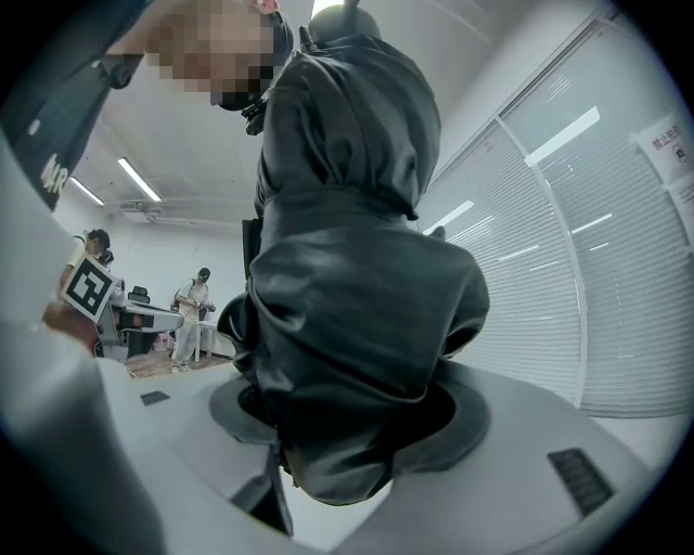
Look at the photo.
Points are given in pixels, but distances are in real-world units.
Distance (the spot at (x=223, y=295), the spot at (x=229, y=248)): 1.0 metres
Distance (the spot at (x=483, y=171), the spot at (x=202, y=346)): 4.3 metres
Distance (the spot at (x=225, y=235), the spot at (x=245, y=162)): 1.6 metres
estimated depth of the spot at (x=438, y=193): 1.1 metres
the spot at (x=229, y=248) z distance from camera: 3.0 metres
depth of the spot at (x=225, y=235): 3.0 metres
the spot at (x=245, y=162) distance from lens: 2.2 metres
